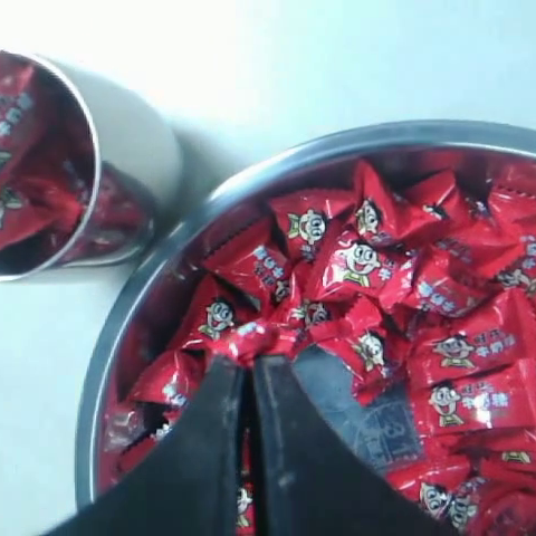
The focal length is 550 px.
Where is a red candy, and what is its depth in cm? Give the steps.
Pixel: (482, 341)
Endpoints: (408, 360), (531, 319)
Span in pixels = sqrt((531 - 408)**2 + (360 - 319)**2) = 130 px
Physical span ~ 4.2 cm
Distance from the camera = focal length * physical span / span in pixels = 550 * 4.2 / 130 = 17.8 cm
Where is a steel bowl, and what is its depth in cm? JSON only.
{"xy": [411, 150], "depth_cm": 16.6}
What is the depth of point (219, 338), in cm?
19.8
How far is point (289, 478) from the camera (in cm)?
7.1
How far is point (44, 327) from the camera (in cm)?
24.0
